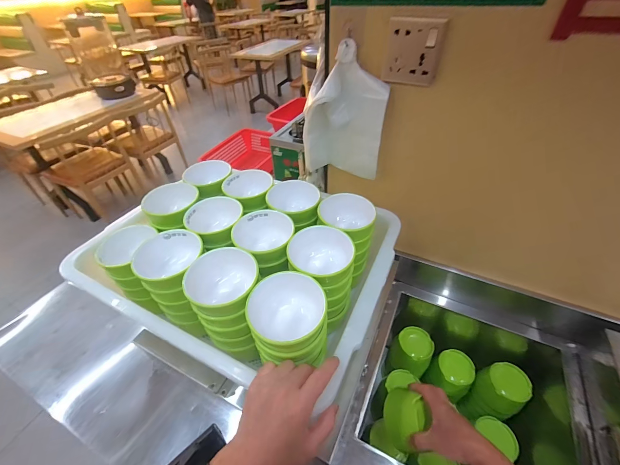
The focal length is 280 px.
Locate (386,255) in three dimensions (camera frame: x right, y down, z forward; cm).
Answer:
(13.8, 4.1, 50.1)

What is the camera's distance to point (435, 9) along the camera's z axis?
1.321 feet

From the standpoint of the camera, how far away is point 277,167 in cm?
103.7

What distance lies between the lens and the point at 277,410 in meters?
0.297

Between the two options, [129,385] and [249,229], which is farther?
[129,385]

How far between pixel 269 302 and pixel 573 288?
683 mm

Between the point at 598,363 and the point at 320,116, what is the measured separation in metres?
0.770

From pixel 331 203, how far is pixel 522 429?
706 millimetres

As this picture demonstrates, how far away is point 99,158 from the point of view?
6.578 feet

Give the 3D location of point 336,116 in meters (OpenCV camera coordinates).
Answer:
(0.053, -0.230, 0.546)

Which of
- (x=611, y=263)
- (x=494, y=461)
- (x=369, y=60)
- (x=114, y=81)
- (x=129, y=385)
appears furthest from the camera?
(x=114, y=81)

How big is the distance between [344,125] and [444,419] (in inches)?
21.54

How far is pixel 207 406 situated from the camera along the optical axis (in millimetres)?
569

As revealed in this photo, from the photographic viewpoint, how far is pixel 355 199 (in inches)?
21.18

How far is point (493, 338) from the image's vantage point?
0.755m

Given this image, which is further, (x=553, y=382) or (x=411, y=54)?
(x=553, y=382)

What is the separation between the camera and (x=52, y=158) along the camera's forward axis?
6.378 ft

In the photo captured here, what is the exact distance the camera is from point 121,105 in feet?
6.651

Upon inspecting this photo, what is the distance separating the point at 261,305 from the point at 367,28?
18.66 inches

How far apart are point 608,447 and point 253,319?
0.626 m

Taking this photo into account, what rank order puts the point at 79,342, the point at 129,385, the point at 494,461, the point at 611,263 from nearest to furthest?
1. the point at 494,461
2. the point at 611,263
3. the point at 129,385
4. the point at 79,342

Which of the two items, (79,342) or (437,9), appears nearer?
(437,9)

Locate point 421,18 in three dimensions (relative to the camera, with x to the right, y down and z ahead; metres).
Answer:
(0.166, -0.320, 0.413)
